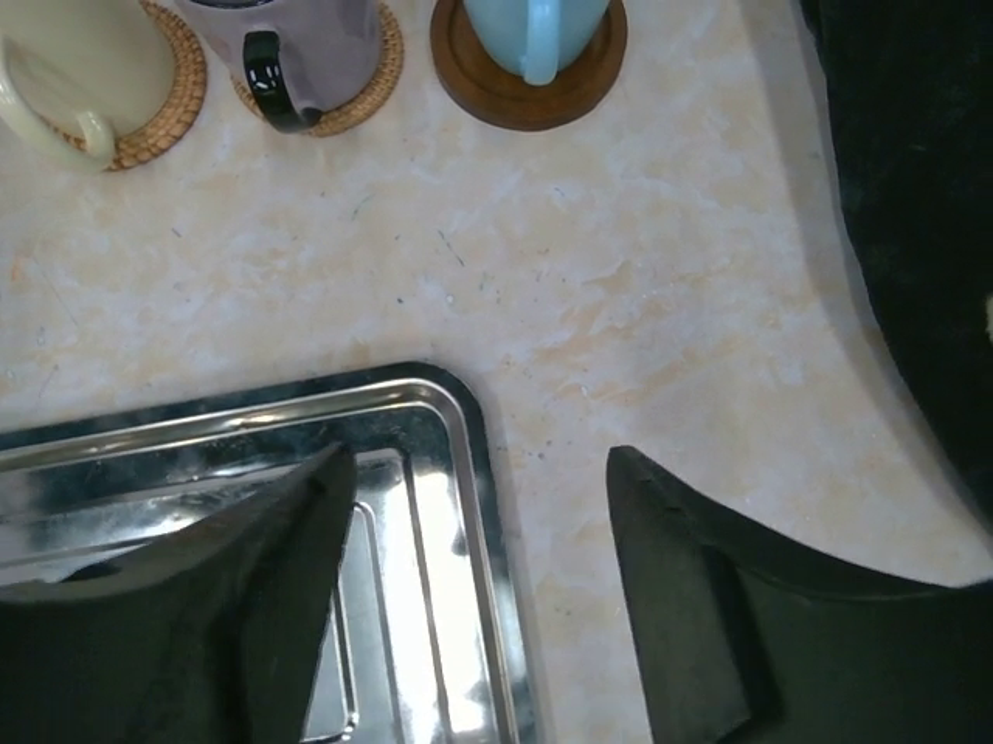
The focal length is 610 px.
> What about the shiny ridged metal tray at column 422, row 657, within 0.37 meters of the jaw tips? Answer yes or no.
Yes
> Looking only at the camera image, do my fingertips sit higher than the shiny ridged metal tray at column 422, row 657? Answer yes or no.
Yes
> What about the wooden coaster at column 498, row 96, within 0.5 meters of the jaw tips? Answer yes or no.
Yes
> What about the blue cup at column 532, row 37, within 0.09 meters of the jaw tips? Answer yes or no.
No
